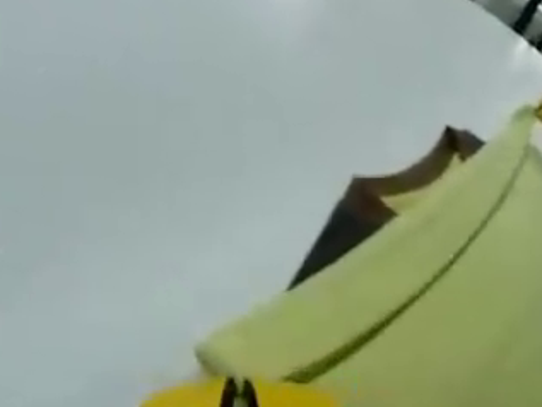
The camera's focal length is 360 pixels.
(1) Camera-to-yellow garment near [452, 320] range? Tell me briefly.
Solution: Maybe 6.8 inches.
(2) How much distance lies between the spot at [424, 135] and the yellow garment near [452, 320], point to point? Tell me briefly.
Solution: 6.1 inches or so.
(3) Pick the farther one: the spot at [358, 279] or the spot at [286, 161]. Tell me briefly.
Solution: I'd go with the spot at [286, 161].
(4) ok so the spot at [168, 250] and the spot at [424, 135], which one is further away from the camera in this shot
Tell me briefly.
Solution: The more distant is the spot at [424, 135].
